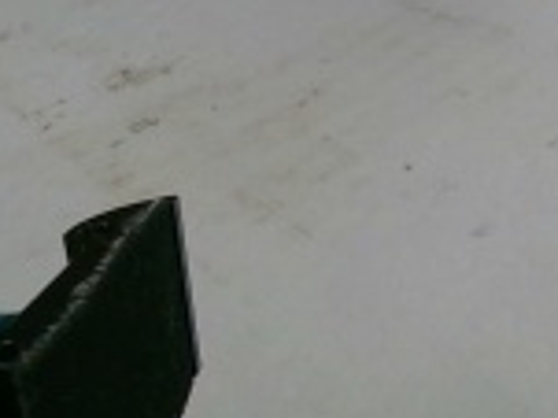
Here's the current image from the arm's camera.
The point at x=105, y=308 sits 8.9 cm from the camera.
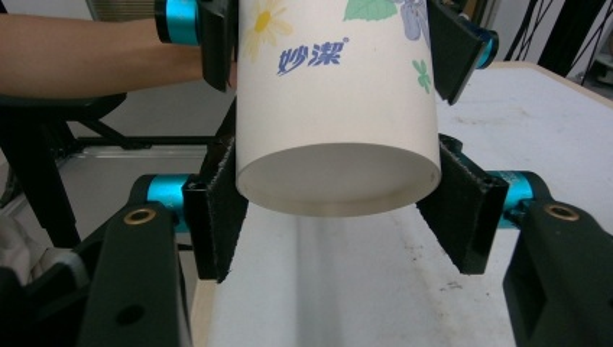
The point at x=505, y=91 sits 47.8 cm from the camera.
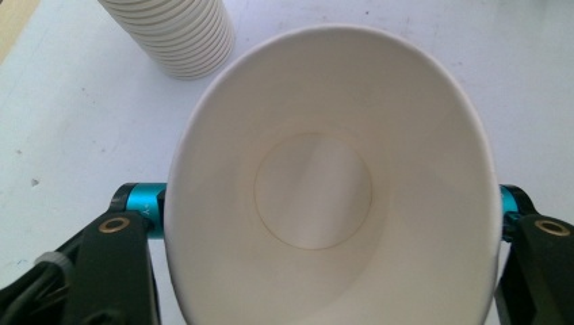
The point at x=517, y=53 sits 22.0 cm from the camera.
